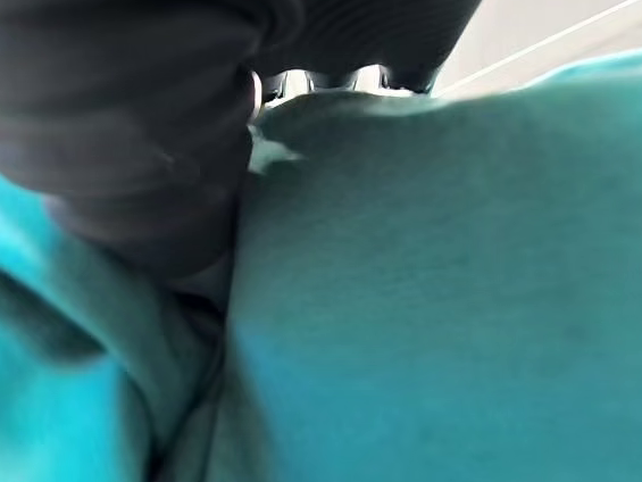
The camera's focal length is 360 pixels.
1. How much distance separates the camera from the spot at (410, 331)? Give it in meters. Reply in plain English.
The estimated depth of the spot at (410, 331) from the camera is 0.080 metres.
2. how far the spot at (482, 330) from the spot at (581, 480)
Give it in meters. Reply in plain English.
Measured in 3D, the distance from the spot at (482, 330) to the spot at (581, 480) is 0.029 metres.
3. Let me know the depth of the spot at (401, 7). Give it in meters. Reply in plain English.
The estimated depth of the spot at (401, 7) from the camera is 0.084 metres.
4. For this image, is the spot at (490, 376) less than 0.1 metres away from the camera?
yes
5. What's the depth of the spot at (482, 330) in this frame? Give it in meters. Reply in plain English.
Seen from the camera, the spot at (482, 330) lies at a depth of 0.077 metres.
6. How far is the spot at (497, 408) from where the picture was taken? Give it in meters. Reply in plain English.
The photo places the spot at (497, 408) at a depth of 0.071 metres.
